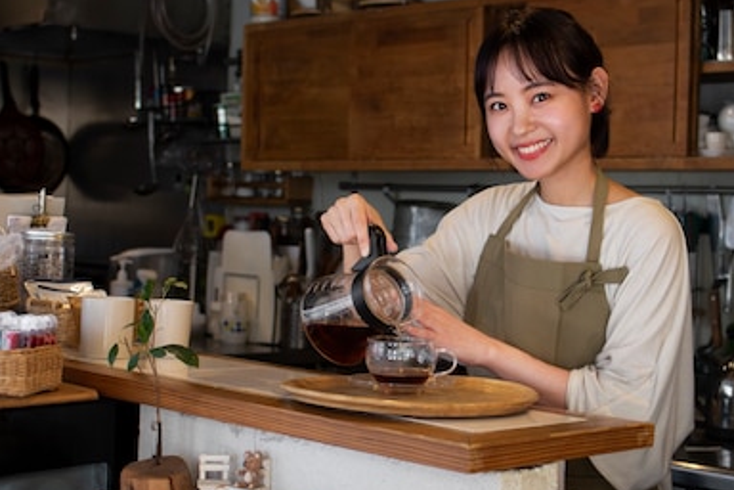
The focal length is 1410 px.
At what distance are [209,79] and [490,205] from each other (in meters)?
3.70

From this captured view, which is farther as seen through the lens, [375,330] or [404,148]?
[404,148]

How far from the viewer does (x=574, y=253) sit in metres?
2.52

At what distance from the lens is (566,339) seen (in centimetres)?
247

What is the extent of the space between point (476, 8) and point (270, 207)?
5.58ft

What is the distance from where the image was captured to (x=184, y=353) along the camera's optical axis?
2155 millimetres

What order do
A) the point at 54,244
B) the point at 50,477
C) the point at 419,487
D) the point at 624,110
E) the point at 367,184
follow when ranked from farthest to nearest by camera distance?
the point at 367,184 → the point at 624,110 → the point at 54,244 → the point at 50,477 → the point at 419,487

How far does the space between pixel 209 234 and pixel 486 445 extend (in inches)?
178

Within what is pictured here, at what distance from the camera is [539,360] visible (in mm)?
2359

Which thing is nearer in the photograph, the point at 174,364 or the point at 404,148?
the point at 174,364

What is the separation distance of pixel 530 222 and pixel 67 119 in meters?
4.33

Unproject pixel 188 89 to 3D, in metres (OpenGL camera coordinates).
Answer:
(-0.76, 0.66, -6.04)

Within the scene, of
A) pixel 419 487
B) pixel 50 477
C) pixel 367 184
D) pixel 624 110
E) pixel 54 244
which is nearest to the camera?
pixel 419 487

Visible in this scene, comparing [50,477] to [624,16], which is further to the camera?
[624,16]

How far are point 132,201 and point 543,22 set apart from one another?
4.18 metres

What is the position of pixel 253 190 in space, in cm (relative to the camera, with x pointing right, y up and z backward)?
(-47, 22, -585)

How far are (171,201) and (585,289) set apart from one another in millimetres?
4148

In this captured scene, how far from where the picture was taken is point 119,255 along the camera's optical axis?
5768 mm

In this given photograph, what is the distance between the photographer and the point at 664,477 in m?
2.37

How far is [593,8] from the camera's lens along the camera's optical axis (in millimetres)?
4302

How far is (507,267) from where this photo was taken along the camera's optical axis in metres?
2.58

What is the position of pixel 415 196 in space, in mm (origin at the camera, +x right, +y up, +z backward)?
(186, 186, -5358)

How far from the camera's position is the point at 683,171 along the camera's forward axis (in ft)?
14.3
